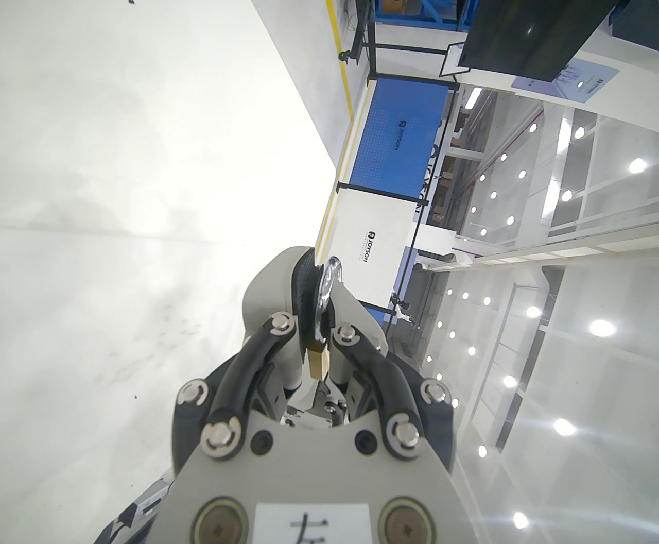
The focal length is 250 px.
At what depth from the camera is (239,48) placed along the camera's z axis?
22.7 cm

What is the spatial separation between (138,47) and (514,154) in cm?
611.7

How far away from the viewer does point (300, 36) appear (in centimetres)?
141.5

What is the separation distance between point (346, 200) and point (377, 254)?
80.1 cm

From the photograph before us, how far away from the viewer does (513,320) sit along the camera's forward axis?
4.031 meters

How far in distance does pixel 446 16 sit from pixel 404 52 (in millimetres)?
612

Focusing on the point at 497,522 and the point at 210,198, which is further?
the point at 497,522

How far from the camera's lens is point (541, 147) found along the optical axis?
3757 millimetres

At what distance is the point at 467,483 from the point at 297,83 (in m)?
5.961

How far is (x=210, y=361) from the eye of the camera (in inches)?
14.35

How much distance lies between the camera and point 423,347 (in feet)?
20.174

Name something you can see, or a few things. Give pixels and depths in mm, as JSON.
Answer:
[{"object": "shackle", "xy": [330, 274], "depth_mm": 119}]

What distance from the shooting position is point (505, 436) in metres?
3.644

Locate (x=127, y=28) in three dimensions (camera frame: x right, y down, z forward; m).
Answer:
(-0.121, -0.153, 0.137)

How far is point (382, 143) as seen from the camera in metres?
3.038

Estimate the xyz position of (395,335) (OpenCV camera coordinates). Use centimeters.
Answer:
(194.6, 162.4, 632.5)

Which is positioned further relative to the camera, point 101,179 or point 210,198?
point 210,198

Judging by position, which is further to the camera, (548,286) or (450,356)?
(450,356)
